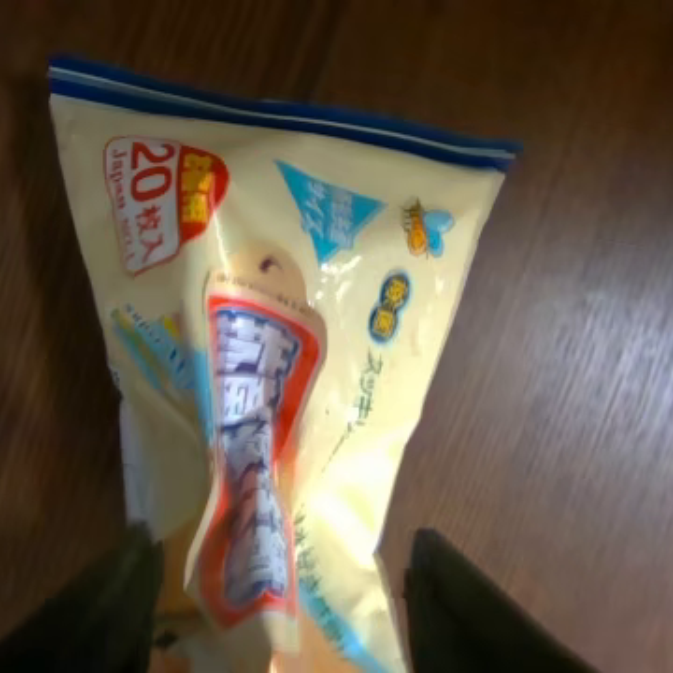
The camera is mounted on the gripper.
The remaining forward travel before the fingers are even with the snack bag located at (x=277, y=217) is 8.4 centimetres.
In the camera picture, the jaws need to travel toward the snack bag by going up.
